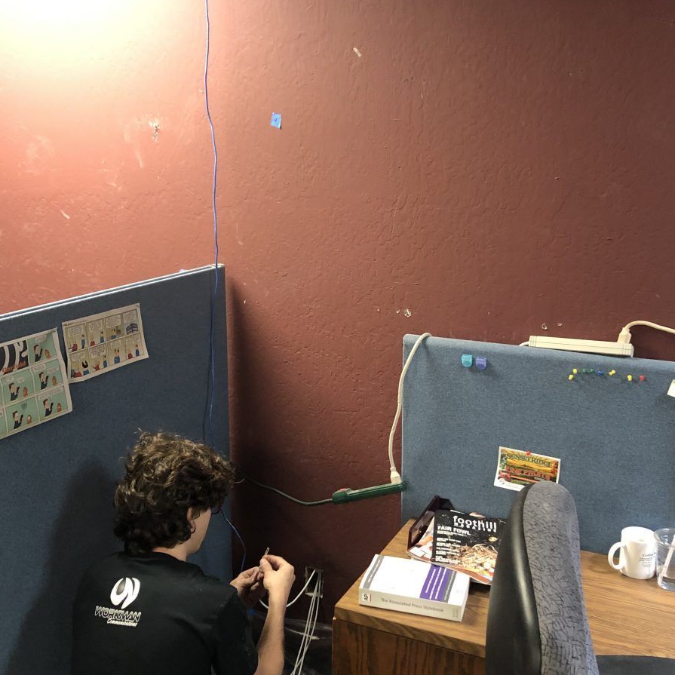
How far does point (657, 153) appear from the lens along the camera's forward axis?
4.69ft

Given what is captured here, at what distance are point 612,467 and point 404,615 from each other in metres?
0.56

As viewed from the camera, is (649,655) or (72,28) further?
(72,28)

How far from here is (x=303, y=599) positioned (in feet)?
6.80

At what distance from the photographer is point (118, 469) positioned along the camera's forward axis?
5.06ft

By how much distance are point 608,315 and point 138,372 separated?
3.49ft

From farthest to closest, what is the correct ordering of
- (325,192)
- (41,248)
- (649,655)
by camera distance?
(41,248)
(325,192)
(649,655)

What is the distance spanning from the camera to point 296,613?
6.89ft

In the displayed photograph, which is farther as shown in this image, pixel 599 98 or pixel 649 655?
pixel 599 98

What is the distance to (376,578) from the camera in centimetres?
138

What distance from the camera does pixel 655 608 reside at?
4.29 ft

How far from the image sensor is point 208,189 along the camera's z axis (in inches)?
74.6

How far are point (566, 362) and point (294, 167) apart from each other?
83 centimetres

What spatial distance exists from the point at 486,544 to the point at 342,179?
0.93 metres

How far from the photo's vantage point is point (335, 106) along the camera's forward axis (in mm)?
1700

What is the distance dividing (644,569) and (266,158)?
4.27ft

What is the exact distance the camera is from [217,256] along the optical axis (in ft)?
6.29

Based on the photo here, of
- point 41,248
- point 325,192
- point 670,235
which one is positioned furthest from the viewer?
point 41,248

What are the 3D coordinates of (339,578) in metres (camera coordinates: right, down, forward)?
(0.00, 0.70, 2.01)

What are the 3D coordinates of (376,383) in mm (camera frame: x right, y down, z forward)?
(102, 120, 1805)

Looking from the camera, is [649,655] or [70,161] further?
[70,161]

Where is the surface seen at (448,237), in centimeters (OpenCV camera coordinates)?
(27, -24, 165)

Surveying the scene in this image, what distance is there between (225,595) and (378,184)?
1.00 m
